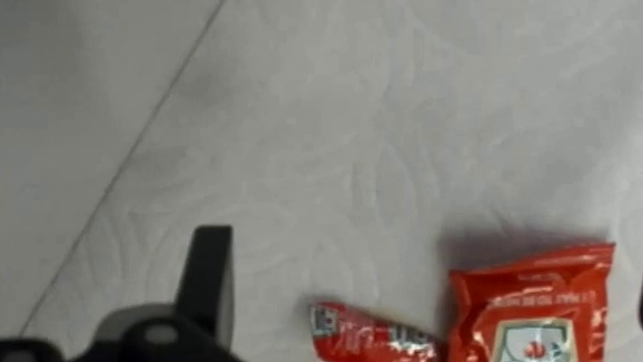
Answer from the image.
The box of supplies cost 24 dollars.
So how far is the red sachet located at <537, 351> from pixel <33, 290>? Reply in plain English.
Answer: About 12.5 cm.
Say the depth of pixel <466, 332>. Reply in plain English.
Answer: Maybe 19.6 cm.
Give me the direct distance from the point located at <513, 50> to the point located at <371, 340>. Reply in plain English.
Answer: Looks like 7.6 cm.
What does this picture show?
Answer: Two shiny red packets lie on a pale, faintly patterned surface, with part of a black gripper at the lower left.
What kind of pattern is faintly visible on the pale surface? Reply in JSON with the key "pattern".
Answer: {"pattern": "embossed curved lines"}
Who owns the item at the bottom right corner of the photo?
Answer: The photo can't tell me who owns it.
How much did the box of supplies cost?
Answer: It cost 24 dollars.
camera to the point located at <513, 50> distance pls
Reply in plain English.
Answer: About 18.7 cm from the camera.
